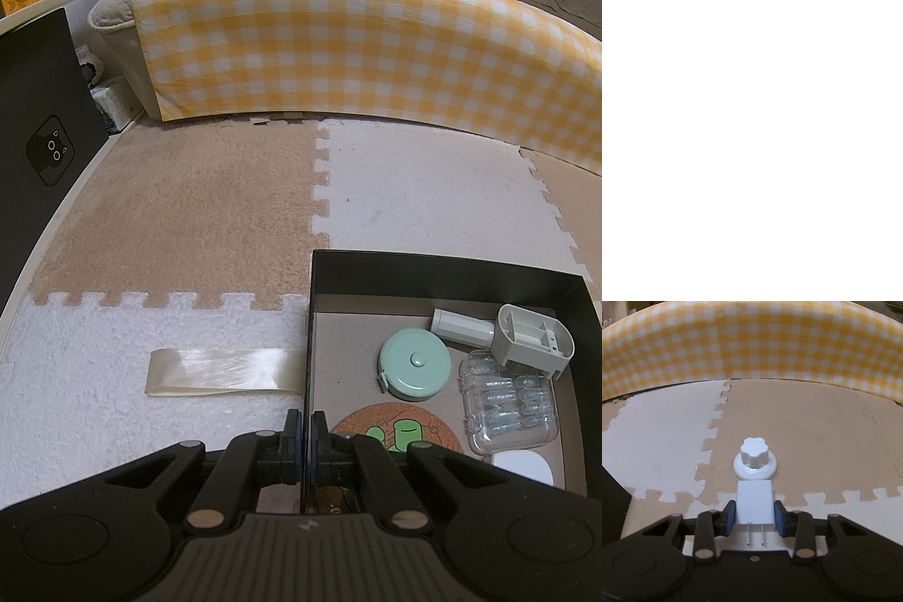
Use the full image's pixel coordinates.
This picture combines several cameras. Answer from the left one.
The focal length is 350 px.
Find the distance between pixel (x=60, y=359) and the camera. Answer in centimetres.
24.0 centimetres
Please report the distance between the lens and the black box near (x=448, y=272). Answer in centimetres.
20.9 centimetres
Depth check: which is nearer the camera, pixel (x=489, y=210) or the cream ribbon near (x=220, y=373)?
the cream ribbon near (x=220, y=373)
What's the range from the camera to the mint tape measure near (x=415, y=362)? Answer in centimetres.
21.6 centimetres
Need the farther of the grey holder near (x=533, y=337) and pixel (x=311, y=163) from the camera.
pixel (x=311, y=163)
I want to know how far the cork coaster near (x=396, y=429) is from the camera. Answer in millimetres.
198 millimetres
